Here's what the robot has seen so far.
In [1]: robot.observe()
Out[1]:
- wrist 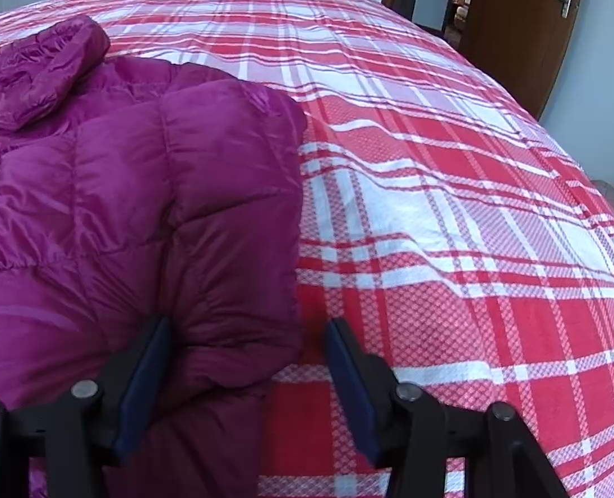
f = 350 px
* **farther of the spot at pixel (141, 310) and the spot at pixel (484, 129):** spot at pixel (484, 129)
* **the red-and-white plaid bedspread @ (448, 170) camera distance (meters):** 0.20
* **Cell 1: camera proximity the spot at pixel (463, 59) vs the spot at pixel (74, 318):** spot at pixel (74, 318)
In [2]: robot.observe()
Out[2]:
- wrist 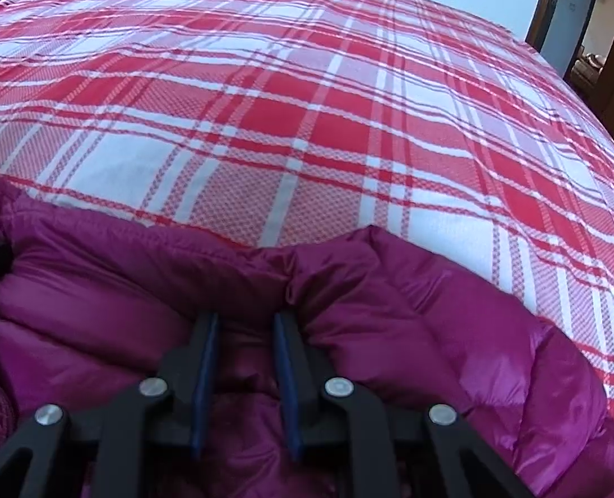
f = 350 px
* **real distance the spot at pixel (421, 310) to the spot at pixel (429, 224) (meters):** 0.06
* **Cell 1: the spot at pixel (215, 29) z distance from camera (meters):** 0.35
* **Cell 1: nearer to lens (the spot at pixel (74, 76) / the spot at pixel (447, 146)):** spot at pixel (74, 76)
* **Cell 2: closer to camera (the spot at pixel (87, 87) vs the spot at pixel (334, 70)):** spot at pixel (87, 87)
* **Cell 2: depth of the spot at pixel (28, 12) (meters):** 0.34
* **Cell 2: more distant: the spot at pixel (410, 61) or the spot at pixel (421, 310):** spot at pixel (410, 61)
